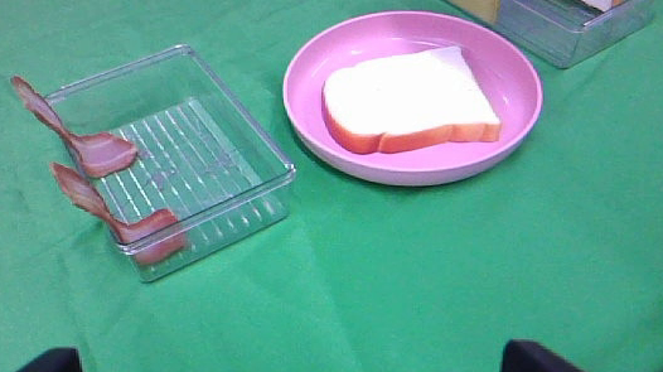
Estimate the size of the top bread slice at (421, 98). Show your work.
Actual size ≈ 13.1 cm
Edge pixels: (324, 110), (483, 92)
Size in pixels = √((483 - 324)² + (110 - 92)²) = 160 px
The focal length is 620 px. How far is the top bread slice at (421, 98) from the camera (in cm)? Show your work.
Depth = focal length × actual size / size in pixels = 620 × 13.1 / 160 = 50.8 cm
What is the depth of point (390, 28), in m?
0.58
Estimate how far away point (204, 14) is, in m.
0.66
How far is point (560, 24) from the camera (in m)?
0.54
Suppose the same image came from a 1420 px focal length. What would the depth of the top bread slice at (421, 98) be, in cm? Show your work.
Depth = focal length × actual size / size in pixels = 1420 × 13.1 / 160 = 116.3 cm
